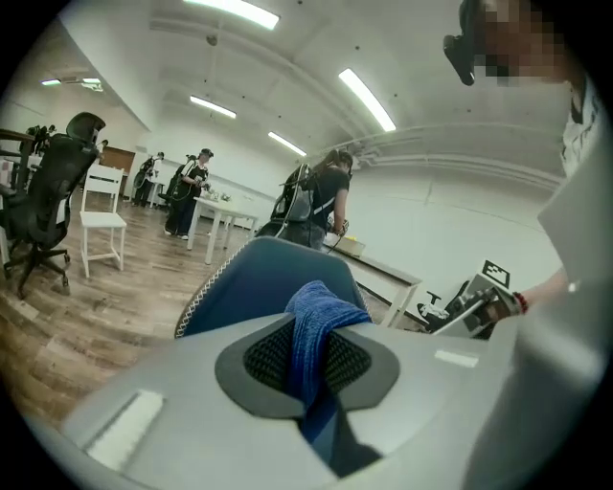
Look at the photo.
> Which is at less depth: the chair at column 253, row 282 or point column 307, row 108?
The chair at column 253, row 282.
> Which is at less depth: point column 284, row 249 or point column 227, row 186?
Point column 284, row 249.
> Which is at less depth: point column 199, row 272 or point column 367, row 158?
Point column 199, row 272.
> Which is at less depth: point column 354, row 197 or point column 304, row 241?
Point column 304, row 241.
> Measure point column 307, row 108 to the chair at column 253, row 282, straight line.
409 centimetres.
